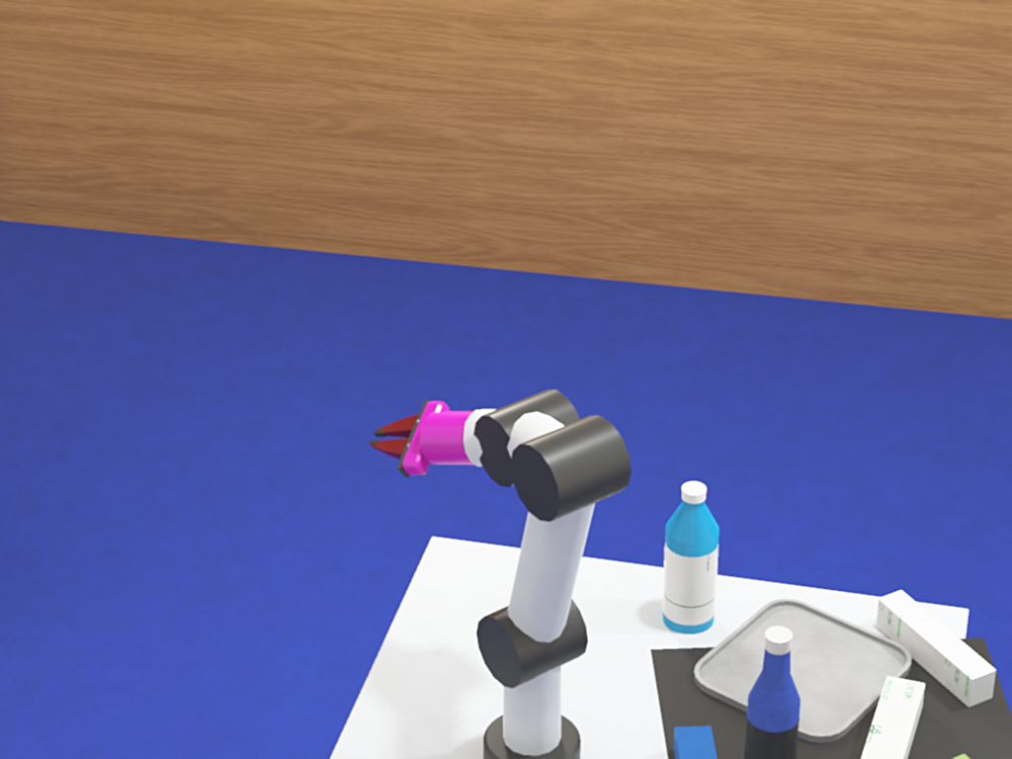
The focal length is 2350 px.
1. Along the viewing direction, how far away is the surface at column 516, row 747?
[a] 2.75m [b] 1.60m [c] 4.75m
a
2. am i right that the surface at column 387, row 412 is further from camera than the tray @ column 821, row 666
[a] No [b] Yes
b
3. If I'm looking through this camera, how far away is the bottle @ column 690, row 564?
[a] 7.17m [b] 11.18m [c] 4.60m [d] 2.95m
d
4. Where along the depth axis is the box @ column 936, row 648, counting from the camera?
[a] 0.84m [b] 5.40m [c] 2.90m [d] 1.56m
c
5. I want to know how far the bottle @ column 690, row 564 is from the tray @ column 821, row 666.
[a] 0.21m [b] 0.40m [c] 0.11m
a
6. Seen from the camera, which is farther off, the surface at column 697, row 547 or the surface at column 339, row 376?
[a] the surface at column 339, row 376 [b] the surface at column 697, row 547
a
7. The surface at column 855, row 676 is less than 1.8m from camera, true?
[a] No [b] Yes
a
